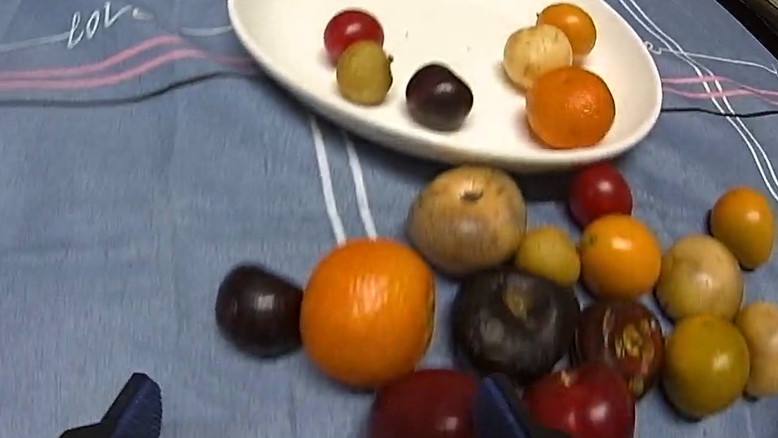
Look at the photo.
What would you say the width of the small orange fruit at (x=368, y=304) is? Probably around 1.5 inches.
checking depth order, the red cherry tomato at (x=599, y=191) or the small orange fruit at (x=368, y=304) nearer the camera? The small orange fruit is closer to the camera.
